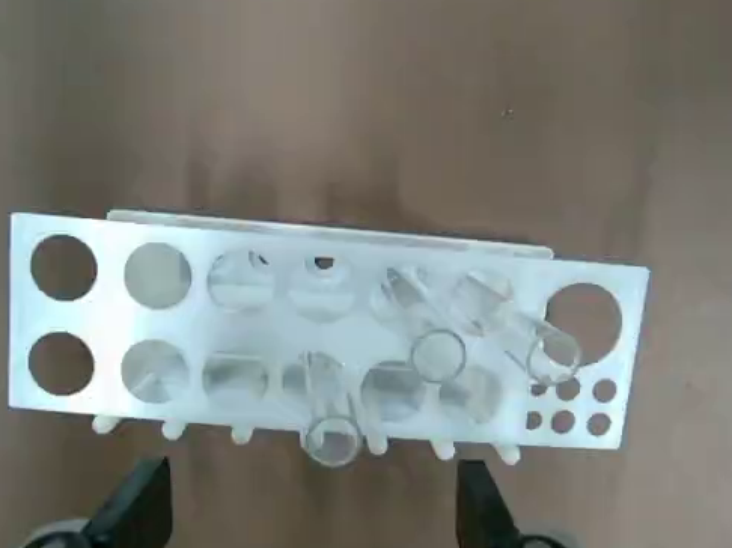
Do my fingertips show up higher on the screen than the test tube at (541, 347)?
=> no
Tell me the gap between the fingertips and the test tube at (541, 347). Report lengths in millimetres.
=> 79 millimetres
